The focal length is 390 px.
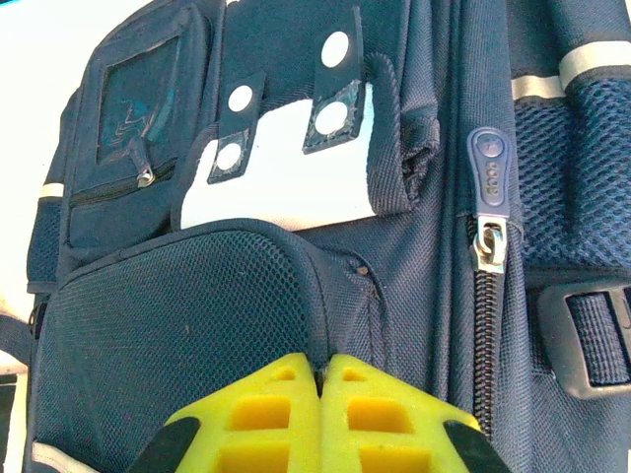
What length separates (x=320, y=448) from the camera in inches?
2.23

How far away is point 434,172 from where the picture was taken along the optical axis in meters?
0.136

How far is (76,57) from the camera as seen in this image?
370mm

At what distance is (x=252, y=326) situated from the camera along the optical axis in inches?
4.56

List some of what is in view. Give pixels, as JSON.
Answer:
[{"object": "mesh pocket", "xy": [187, 325]}]

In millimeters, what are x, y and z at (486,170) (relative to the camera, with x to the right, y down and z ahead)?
(56, -21, 125)

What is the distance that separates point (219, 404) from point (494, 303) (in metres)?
0.088

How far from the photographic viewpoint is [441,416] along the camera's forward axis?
0.064 metres

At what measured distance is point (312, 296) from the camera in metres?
0.100

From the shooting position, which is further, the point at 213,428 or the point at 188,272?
the point at 188,272

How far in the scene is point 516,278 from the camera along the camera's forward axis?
0.393ft

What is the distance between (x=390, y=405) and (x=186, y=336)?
0.083 m

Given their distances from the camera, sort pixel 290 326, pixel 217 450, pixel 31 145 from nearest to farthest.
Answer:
pixel 217 450, pixel 290 326, pixel 31 145

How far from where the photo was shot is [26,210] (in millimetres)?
330

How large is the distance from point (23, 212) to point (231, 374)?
31.6cm

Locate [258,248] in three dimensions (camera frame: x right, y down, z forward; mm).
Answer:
(-16, 4, 117)

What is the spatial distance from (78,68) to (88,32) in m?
0.042
